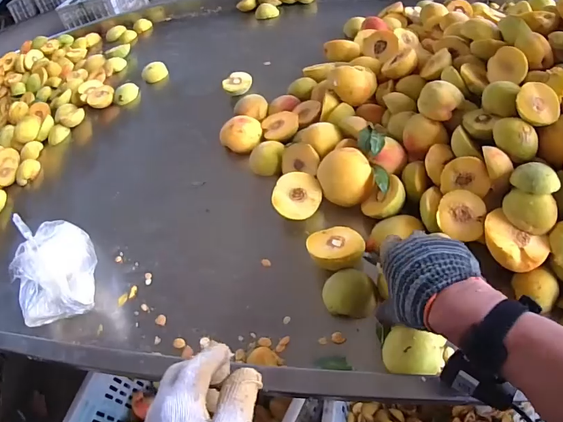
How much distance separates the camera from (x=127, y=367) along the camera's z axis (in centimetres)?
41.7

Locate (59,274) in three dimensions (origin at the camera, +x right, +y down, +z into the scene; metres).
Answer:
(-0.294, 0.069, 0.492)

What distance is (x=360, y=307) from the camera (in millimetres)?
454

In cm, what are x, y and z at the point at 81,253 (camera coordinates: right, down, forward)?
(-28.6, 4.8, 54.8)

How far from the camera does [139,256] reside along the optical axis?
22.51 inches

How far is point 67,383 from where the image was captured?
35.65 inches

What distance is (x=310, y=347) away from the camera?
0.449 metres

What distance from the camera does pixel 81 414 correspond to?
0.581 meters

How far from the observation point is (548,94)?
432 mm

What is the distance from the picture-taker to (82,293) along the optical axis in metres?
0.497

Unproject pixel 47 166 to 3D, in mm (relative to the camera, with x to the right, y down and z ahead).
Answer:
(-516, -120, 822)

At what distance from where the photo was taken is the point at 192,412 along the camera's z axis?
269 mm
